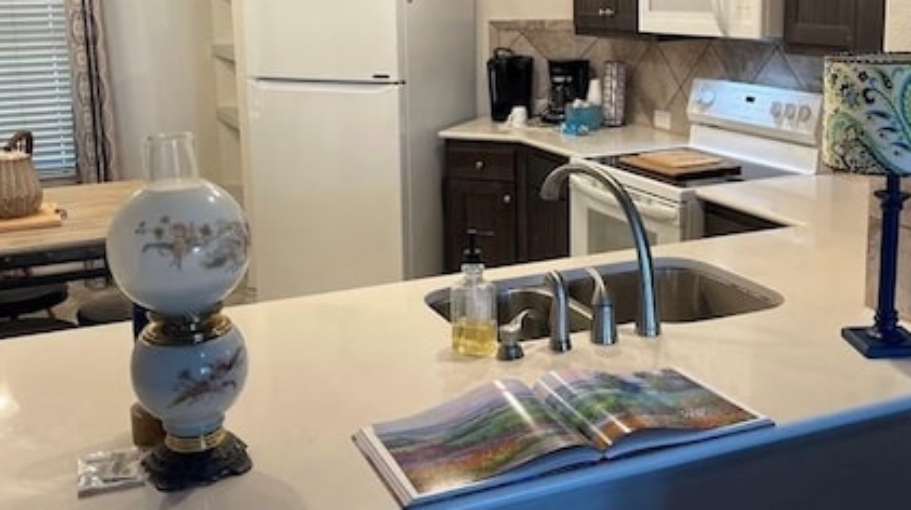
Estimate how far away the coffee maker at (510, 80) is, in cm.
457.0
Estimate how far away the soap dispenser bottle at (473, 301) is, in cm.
177.1
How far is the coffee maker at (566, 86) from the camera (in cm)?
448.0
